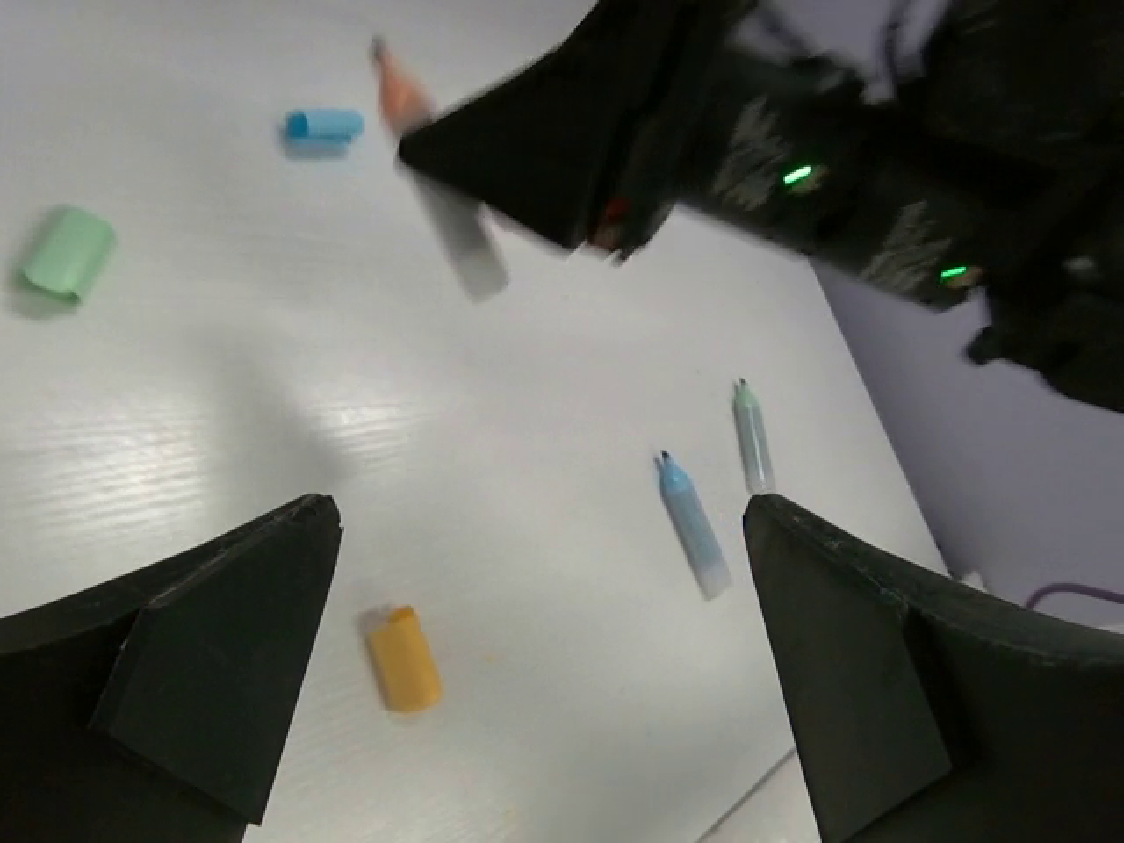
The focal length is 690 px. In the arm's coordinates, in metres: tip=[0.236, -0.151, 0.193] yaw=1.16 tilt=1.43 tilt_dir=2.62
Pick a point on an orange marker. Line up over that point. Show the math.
Orange marker: pixel (404, 100)
Going straight down, the gripper lands at: (261, 647)
Gap right in the picture ≈ -0.026 m, ignoring height (the point only appears right of the landing spot because of the viewpoint)
Gap up in the picture ≈ 0.176 m
Picture right, in the arm's axes = (cos(yaw), sin(yaw)) = (cos(1.16), sin(1.16)) = (0.399, 0.917)
Picture up, in the arm's axes = (-sin(yaw), cos(yaw)) = (-0.917, 0.399)
Move = gap right × picture right + gap up × picture up = -0.026 × (0.399, 0.917) + 0.176 × (-0.917, 0.399) = (-0.172, 0.046) m
New position = tip + move = (0.236, -0.151) + (-0.172, 0.046) = (0.064, -0.105) m
Length of the move = √((-0.172)² + 0.046²) = 0.178 m
Lined up before moving (within 0.02 m)? 0.178 ≥ 0.02, so no
